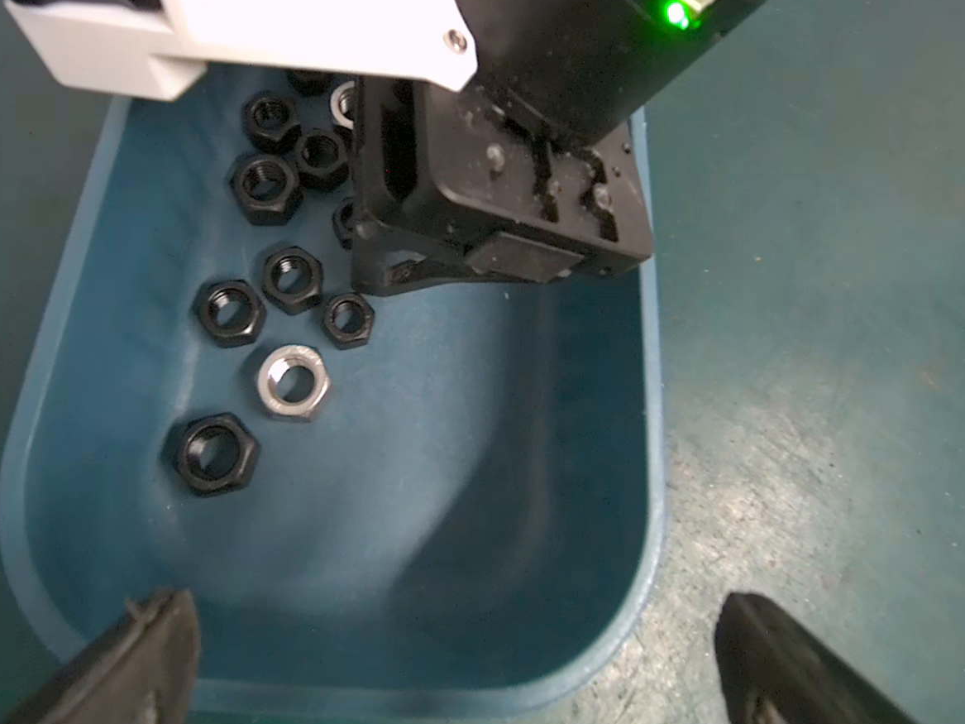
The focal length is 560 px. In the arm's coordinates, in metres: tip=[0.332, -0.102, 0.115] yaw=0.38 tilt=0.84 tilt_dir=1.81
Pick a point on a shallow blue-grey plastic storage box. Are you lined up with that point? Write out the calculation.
Shallow blue-grey plastic storage box: pixel (424, 568)
Going straight down, the gripper lands at: (413, 580)
Error right in the image: about 0.005 m
Error up in the image: about 0.004 m
Image right, in the arm's axes = (cos(yaw), sin(yaw)) = (cos(0.38), sin(0.38)) = (0.929, 0.371)
Image up, in the arm's axes = (-sin(yaw), cos(yaw)) = (-0.371, 0.929)
Move = error right * image right + error up * image up = 0.005 * (0.929, 0.371) + 0.004 * (-0.371, 0.929) = (0.003, 0.006) m
Target = tip + move = (0.332, -0.102) + (0.003, 0.006) = (0.335, -0.096) m
Length of the move = sqrt(0.003^2 + 0.006^2) = 0.007 m
Lined up (within 0.02 m)? 0.007 < 0.02, so yes
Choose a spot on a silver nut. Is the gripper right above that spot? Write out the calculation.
Silver nut: pixel (286, 358)
Going straight down, the gripper lands at: (413, 580)
Error right in the image: about -0.047 m
Error up in the image: about 0.068 m
Image right, in the arm's axes = (cos(yaw), sin(yaw)) = (cos(0.38), sin(0.38)) = (0.929, 0.371)
Image up, in the arm's axes = (-sin(yaw), cos(yaw)) = (-0.371, 0.929)
Move = error right * image right + error up * image up = -0.047 * (0.929, 0.371) + 0.068 * (-0.371, 0.929) = (-0.069, 0.046) m
Target = tip + move = (0.332, -0.102) + (-0.069, 0.046) = (0.263, -0.056) m
Length of the move = sqrt((-0.069)^2 + 0.046^2) = 0.083 m
Lined up (within 0.02 m)? 0.083 >= 0.02, so no
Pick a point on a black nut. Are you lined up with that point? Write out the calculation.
Black nut: pixel (292, 272)
Going straight down, the gripper lands at: (413, 580)
Error right in the image: about -0.049 m
Error up in the image: about 0.102 m
Image right, in the arm's axes = (cos(yaw), sin(yaw)) = (cos(0.38), sin(0.38)) = (0.929, 0.371)
Image up, in the arm's axes = (-sin(yaw), cos(yaw)) = (-0.371, 0.929)
Move = error right * image right + error up * image up = -0.049 * (0.929, 0.371) + 0.102 * (-0.371, 0.929) = (-0.083, 0.077) m
Target = tip + move = (0.332, -0.102) + (-0.083, 0.077) = (0.249, -0.025) m
Length of the move = sqrt((-0.083)^2 + 0.077^2) = 0.113 m
Lined up (within 0.02 m)? 0.113 >= 0.02, so no
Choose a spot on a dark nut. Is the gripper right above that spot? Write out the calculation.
Dark nut: pixel (231, 310)
Going straight down, the gripper lands at: (413, 580)
Error right in the image: about -0.070 m
Error up in the image: about 0.087 m
Image right, in the arm's axes = (cos(yaw), sin(yaw)) = (cos(0.38), sin(0.38)) = (0.929, 0.371)
Image up, in the arm's axes = (-sin(yaw), cos(yaw)) = (-0.371, 0.929)
Move = error right * image right + error up * image up = -0.070 * (0.929, 0.371) + 0.087 * (-0.371, 0.929) = (-0.097, 0.055) m
Target = tip + move = (0.332, -0.102) + (-0.097, 0.055) = (0.235, -0.047) m
Length of the move = sqrt((-0.097)^2 + 0.055^2) = 0.112 m
Lined up (within 0.02 m)? 0.112 >= 0.02, so no
